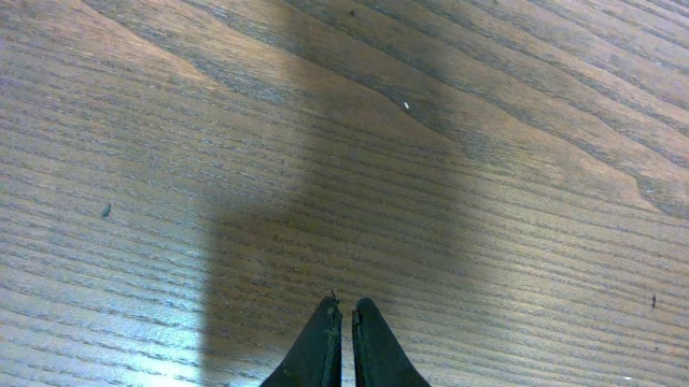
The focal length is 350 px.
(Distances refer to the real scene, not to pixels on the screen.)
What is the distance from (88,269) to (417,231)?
10.4 centimetres

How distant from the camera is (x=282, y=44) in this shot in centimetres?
12.0

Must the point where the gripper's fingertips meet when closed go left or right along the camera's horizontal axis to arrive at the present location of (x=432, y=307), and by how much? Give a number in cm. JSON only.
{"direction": "right", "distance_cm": 3.1}

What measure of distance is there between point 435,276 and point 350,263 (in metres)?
0.031

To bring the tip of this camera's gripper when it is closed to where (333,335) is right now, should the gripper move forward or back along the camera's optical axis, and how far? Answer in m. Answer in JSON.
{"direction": "back", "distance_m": 0.022}

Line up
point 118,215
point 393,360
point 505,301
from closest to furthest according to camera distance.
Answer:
point 393,360, point 118,215, point 505,301

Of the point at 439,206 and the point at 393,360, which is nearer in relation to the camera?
the point at 393,360

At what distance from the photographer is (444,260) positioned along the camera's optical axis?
4.87 inches

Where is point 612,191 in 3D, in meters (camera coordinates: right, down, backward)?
(0.107, -0.001, -0.138)

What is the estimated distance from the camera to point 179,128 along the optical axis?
0.111 meters

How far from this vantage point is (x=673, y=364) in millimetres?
137

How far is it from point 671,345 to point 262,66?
0.189 metres

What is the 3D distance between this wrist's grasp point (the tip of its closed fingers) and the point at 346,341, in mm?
25

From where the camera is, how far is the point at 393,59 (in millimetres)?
126

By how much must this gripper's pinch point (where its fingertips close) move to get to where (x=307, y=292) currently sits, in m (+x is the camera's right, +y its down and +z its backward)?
(-0.012, -0.001, -0.019)

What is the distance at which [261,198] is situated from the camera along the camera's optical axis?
4.50 inches

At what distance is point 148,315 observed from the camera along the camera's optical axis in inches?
4.15

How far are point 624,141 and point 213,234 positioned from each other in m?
0.163

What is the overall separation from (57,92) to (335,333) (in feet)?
0.360

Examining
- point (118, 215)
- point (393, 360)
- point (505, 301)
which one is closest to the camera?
point (393, 360)

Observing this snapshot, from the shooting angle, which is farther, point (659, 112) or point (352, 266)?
point (659, 112)

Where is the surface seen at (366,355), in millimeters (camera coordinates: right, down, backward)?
(4, 30, -65)

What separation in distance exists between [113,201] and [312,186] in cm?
6.1

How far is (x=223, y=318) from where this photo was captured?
0.109m

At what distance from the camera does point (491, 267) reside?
4.99 inches

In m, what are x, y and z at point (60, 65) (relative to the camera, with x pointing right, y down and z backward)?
(-0.088, -0.040, -0.107)
